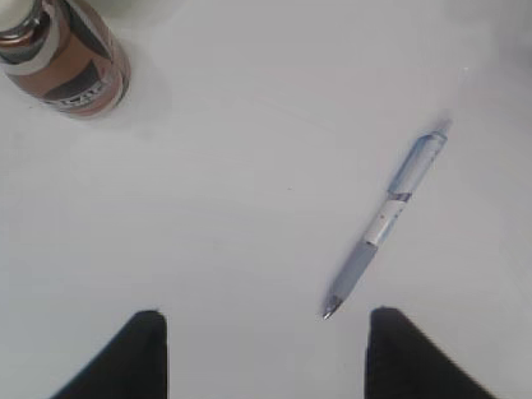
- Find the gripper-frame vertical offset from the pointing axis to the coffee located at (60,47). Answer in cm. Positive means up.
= 2.9
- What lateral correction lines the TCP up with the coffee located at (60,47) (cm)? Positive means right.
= -9.5
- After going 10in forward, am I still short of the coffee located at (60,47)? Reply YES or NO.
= NO
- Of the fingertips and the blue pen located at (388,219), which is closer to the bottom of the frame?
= the fingertips
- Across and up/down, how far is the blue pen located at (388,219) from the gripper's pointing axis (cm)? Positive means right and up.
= (8.0, -8.7)
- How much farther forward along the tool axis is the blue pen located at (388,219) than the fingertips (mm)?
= 262
